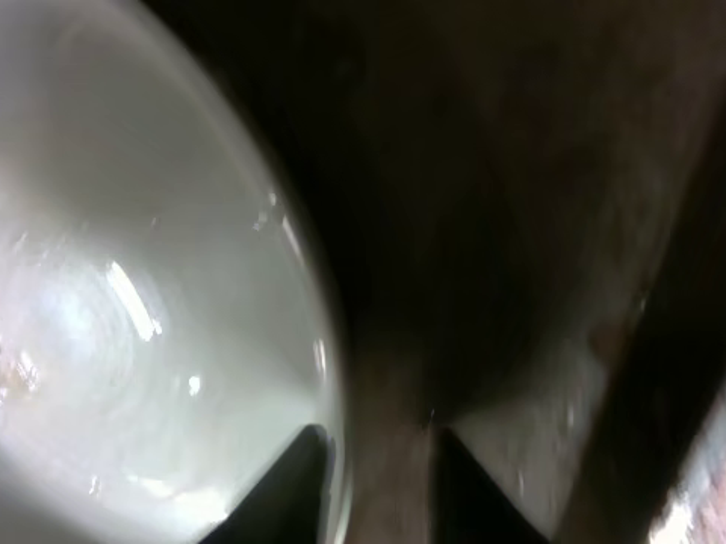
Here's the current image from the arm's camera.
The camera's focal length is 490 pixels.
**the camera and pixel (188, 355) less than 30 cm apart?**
Yes.

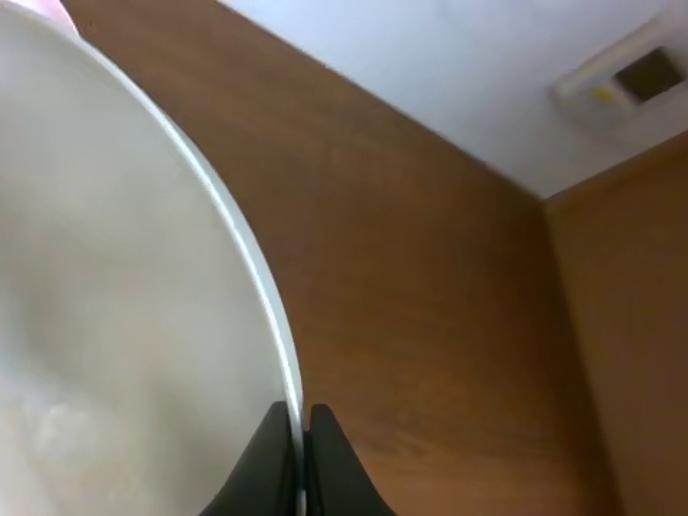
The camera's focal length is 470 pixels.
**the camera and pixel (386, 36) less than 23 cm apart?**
No.

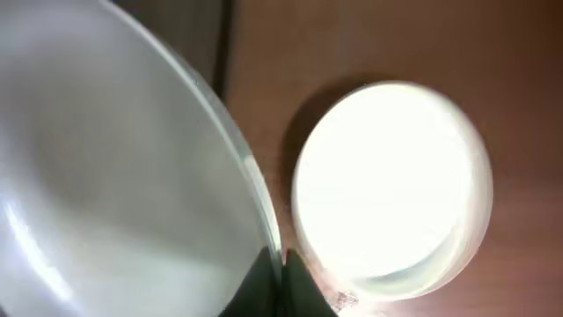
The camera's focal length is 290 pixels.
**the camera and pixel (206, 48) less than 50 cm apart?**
Yes.

